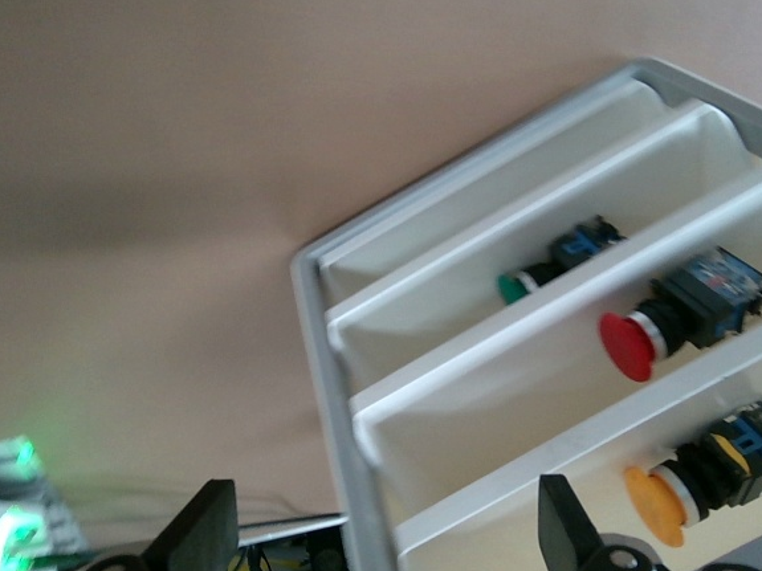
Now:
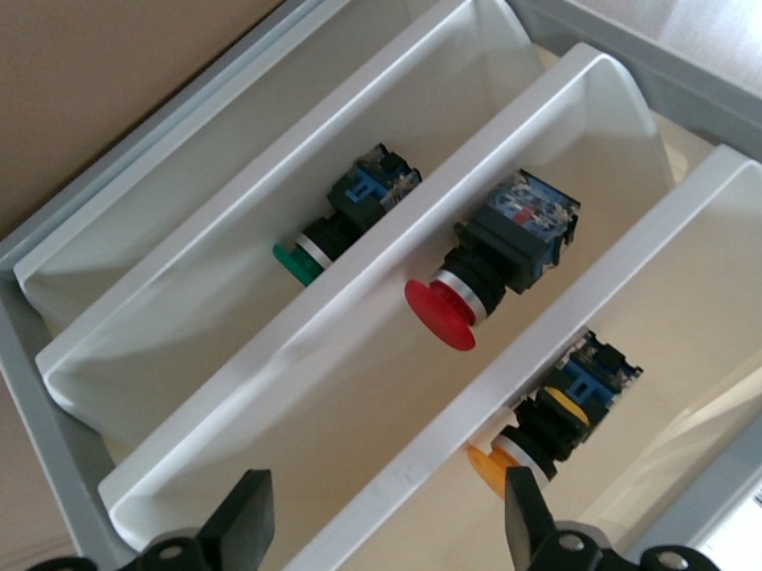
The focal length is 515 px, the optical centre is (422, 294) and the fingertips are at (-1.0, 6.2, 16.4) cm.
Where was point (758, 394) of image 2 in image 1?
out of view
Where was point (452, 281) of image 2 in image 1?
[642, 320]
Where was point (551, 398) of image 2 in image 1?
[715, 442]
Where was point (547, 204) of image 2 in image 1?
[739, 276]
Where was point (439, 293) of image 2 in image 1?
[628, 327]
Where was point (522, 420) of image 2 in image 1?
[683, 457]
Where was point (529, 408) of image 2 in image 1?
[692, 449]
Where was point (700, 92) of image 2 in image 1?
out of view
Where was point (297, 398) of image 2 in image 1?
[485, 392]
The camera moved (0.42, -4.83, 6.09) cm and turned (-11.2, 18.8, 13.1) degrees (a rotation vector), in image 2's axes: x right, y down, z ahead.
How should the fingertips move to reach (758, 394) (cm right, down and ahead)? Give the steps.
Match in image 1: out of view, so can't triangulate
Depth ≈ 15.5 cm
Right of the camera = (x - centre x) · depth / focal length = (758 - 422) · 15.5 / 515 = 10.1 cm
Down from the camera = (y - centre y) · depth / focal length = (394 - 294) · 15.5 / 515 = 3.0 cm
From the fingertips = (right, down, depth) - fingertips = (10.1, 3.0, 15.5) - (-1.0, 6.2, 16.4) = (11.1, -3.2, -0.9) cm
Between the fingers? no
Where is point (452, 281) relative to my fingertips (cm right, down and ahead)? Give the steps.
Match in image 1: (642, 320)
Lens distortion: small
Corrected for the turn = (642, 320) rotated by (11.2, -18.8, -13.1) degrees = (453, 192)
Parallax in y = 192 - 281 = -89 px
Pixels from centre = 192 - 294 = -102 px
Depth = (focal length · move down - pixels from centre · move ahead) / parallax = (515 · (-4.83) - (-102) · 6.09) / (-89) = (-2487.45 - (-621.18)) / (-89) = -1866.27 / (-89) = 21.0 cm
Right of the camera = (x - centre x) · depth / focal length = (452 - 422) · 21.0 / 515 = 1.2 cm
Down from the camera = (y - centre y) · depth / focal length = (281 - 294) · 21.0 / 515 = -0.5 cm
From the fingertips = (right, down, depth) - fingertips = (1.2, -0.5, 21.0) - (-1.0, 6.2, 16.4) = (2.2, -6.7, 4.6) cm
Between the fingers? no
